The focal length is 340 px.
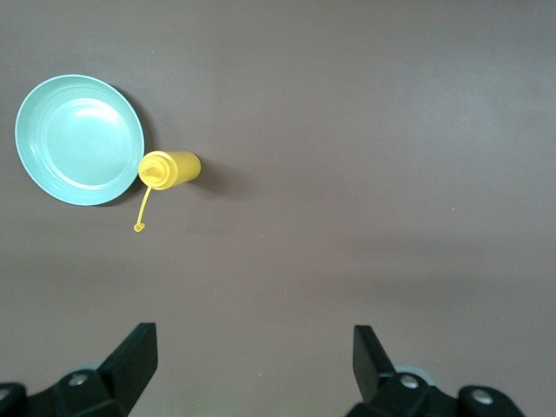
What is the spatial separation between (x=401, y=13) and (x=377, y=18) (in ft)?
0.12

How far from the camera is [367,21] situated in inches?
19.95

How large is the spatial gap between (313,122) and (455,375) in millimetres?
527

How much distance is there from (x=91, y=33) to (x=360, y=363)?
0.60 m

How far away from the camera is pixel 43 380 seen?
2.029 ft

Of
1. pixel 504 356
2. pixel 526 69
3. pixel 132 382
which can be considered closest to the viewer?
pixel 132 382

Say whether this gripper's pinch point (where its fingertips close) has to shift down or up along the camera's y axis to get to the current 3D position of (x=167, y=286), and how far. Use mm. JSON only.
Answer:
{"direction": "down", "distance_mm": 73}

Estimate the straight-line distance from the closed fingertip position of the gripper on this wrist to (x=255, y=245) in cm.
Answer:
40.7

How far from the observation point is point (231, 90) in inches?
20.67

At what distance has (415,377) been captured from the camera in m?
0.10

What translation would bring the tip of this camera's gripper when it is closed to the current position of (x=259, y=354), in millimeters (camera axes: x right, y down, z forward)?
(-27, 203, 444)

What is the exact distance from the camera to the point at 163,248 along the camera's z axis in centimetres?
57.2

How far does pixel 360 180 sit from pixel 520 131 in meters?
0.27

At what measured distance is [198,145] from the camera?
540 mm

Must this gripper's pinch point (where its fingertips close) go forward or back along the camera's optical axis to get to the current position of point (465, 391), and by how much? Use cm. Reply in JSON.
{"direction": "back", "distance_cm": 6.5}

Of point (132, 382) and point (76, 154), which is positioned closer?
point (132, 382)

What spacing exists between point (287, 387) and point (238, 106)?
19.93 inches

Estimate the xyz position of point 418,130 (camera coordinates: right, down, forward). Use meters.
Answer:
(0.221, -0.127, 0.536)

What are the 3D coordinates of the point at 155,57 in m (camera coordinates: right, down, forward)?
(-0.192, -0.236, 0.517)

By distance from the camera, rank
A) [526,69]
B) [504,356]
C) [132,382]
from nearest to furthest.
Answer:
[132,382]
[526,69]
[504,356]

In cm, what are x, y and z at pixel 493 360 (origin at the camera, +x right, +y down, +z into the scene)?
(39.1, 27.5, 60.9)

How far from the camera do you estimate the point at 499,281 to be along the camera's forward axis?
58.2 centimetres

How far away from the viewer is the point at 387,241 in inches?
22.40

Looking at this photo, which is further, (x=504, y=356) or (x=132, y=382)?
(x=504, y=356)

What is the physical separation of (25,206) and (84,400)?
59.9 cm

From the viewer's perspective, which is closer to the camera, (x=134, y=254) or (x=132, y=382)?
(x=132, y=382)

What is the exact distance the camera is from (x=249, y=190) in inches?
21.77
